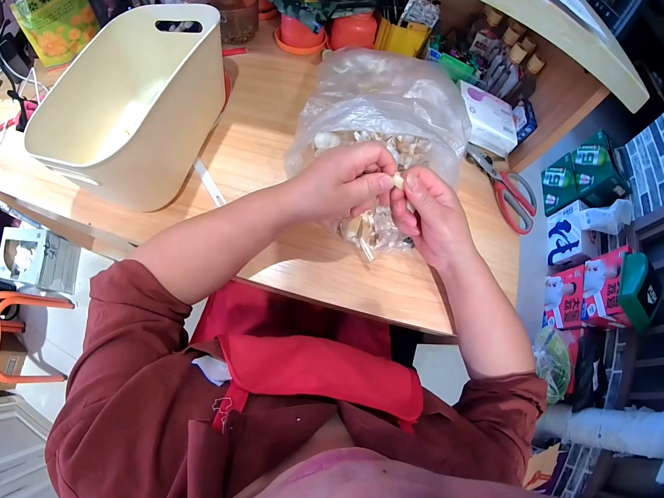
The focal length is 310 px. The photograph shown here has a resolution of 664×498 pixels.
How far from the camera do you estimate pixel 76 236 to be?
2.854 ft

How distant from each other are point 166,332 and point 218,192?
18.8 centimetres

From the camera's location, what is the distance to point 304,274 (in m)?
0.367

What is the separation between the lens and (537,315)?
4.291 ft

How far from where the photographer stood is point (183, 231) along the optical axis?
0.293 meters

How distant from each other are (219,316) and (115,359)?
36.7 cm

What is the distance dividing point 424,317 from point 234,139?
1.123 feet

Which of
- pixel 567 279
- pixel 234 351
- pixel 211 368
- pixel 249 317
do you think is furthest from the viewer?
pixel 567 279

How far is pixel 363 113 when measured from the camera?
0.287 metres

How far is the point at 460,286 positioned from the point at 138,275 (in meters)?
0.343

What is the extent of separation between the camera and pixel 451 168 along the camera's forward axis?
0.344 m

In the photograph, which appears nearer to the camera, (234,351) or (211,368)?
(211,368)

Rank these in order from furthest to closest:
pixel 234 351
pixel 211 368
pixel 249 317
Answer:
1. pixel 249 317
2. pixel 234 351
3. pixel 211 368

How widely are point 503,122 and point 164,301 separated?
0.529 m

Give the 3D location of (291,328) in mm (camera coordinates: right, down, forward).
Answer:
(-87, 179, 682)

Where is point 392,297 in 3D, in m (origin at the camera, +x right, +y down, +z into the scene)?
(0.075, 0.059, 0.377)

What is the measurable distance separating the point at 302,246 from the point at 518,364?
1.014 feet

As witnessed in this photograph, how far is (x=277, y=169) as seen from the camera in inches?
15.42

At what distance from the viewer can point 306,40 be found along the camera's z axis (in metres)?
0.429

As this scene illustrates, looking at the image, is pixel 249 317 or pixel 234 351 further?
pixel 249 317

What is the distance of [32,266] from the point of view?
75.4 centimetres

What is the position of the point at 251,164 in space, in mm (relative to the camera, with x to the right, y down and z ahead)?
(-102, -110, 388)
